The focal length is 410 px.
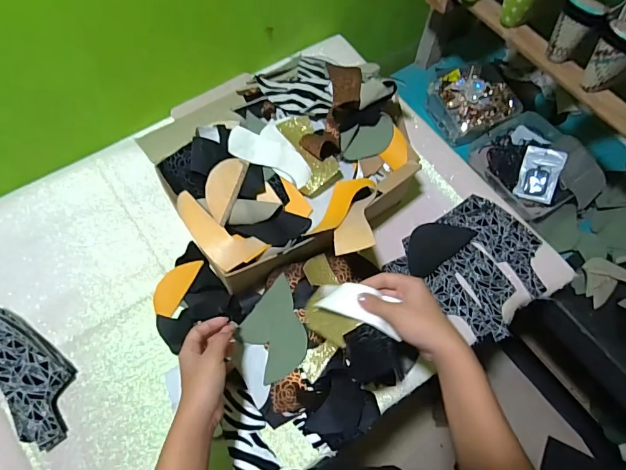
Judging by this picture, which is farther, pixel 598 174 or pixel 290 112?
pixel 598 174

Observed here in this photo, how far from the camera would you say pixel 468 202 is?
2.180ft

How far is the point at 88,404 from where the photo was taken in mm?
523

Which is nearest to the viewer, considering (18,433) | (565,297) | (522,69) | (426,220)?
(18,433)

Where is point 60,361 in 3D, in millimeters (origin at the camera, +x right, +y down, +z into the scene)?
(-338, 171, 542)

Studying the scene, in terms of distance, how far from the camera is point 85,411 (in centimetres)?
51.9

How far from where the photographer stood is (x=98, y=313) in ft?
1.91

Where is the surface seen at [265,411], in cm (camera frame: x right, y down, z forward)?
(-6.2, 23.2, 52.0)

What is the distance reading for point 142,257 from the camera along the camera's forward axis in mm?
627

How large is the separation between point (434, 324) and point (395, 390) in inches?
7.29

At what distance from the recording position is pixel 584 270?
736 mm

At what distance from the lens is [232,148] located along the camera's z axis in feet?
1.80

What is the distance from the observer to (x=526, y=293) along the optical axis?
61.1 cm

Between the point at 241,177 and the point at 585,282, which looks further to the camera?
the point at 585,282

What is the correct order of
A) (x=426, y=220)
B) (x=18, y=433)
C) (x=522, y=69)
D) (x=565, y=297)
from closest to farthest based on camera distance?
(x=18, y=433)
(x=426, y=220)
(x=565, y=297)
(x=522, y=69)

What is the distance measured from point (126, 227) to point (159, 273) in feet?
0.35

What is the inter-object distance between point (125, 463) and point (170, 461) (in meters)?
0.18

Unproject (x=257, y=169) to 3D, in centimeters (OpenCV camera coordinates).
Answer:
(-7.4, -8.4, 55.6)

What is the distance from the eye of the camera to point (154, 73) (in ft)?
2.17

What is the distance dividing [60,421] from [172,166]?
35.4 centimetres

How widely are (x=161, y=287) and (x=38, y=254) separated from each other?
7.98 inches

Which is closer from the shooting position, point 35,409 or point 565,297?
point 35,409

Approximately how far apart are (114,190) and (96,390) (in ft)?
1.03
